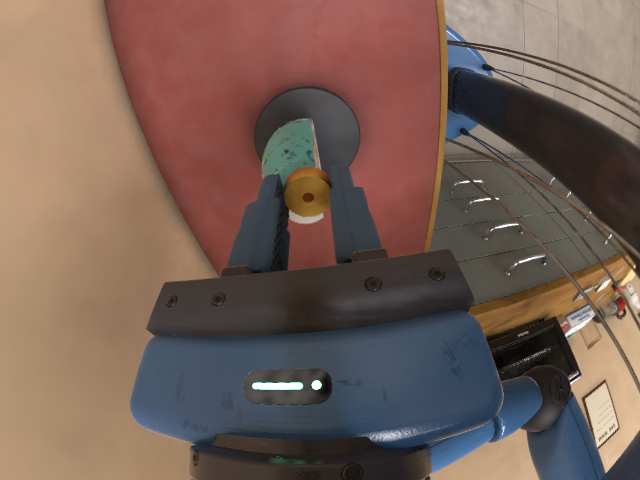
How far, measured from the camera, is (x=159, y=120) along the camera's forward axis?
0.273m

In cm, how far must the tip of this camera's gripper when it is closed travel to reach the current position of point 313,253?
31.3

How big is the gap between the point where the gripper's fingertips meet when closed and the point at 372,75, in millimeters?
214

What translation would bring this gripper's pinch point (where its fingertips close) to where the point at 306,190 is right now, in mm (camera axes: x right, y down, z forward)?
(-1, 3, -11)

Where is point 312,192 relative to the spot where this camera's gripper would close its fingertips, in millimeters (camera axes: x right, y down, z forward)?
(3, 4, -10)

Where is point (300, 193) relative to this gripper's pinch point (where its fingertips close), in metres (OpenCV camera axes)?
(-0.004, 0.005, -0.009)

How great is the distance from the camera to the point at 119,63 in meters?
0.201

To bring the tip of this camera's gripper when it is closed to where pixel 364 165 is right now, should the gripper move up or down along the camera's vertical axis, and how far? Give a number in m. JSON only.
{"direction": "up", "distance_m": 0.075}

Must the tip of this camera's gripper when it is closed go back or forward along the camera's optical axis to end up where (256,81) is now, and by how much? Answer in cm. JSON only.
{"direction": "forward", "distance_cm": 10.6}

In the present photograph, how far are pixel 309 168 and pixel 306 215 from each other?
0.029 m

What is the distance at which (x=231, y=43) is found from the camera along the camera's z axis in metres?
0.219

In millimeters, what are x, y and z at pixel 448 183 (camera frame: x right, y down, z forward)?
(518, -228, 892)

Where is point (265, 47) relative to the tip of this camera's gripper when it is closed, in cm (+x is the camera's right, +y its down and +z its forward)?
(-5.7, -19.6, 7.7)

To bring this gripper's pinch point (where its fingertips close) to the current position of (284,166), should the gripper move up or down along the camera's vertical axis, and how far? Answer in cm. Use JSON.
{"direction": "up", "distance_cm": 2.4}

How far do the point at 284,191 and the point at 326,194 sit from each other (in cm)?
2.4

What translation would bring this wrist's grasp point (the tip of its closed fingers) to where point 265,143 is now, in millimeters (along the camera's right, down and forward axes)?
(-62, -90, 142)

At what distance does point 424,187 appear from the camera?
0.368 m

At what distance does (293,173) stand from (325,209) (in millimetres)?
29

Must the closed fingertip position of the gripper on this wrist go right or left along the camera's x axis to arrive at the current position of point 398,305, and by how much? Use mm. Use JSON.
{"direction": "right", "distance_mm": 26}

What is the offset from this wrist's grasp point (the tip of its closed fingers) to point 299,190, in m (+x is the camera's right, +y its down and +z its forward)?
(-0.005, 0.003, -0.011)
